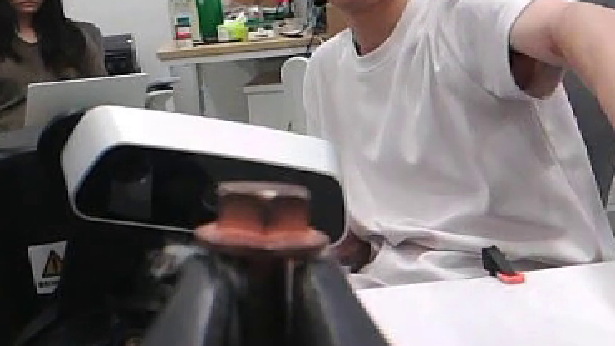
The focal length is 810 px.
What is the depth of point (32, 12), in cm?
228.7
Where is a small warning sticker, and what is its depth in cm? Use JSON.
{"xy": [49, 268], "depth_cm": 24.0}
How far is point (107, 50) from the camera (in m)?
3.691
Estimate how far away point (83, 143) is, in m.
0.200
